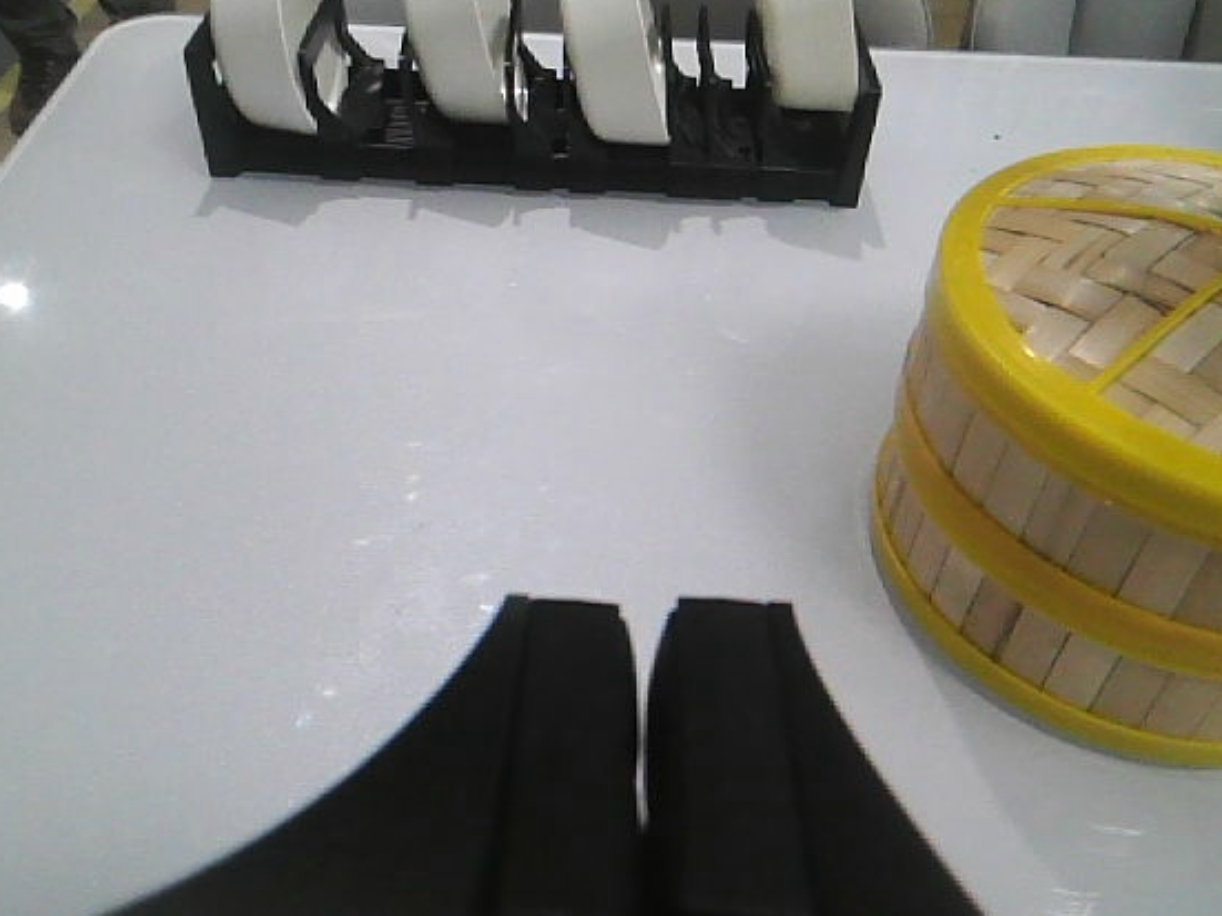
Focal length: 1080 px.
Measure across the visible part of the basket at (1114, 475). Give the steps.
Real size ~ 24.2 cm
Opposite edges: (1113, 149), (1113, 748)
Apparent size = 748 - 149 = 599 px
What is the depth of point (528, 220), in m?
0.656
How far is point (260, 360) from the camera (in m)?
0.552
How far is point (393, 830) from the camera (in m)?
0.074
